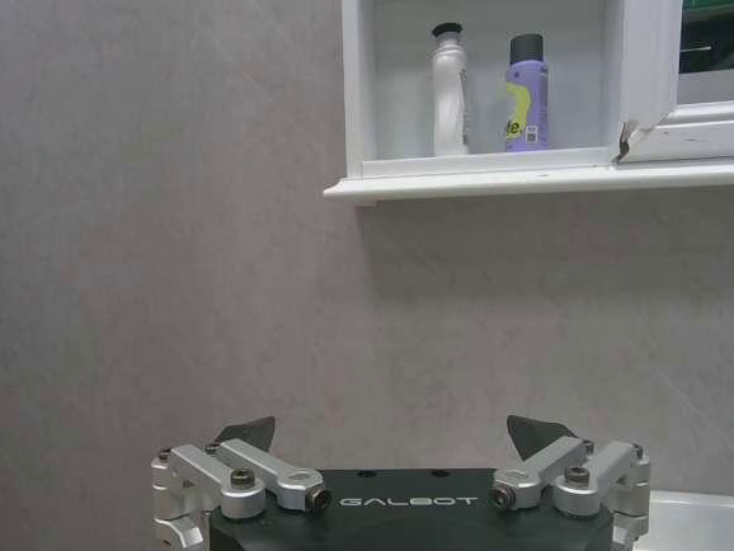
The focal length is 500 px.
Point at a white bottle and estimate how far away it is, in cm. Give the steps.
Location: (451, 93)
Endpoints: (433, 90), (465, 89)
Apparent span = √((465 - 433)² + (90 - 89)²) = 32 px
Actual span ≈ 3.5 cm
Distance = focal length × actual span / apparent span = 500 × 3.5 / 32 = 54.7 cm
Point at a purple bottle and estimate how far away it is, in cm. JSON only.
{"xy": [527, 93], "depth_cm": 50.9}
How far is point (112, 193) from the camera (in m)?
0.731
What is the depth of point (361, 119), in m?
0.546
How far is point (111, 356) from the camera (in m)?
0.771
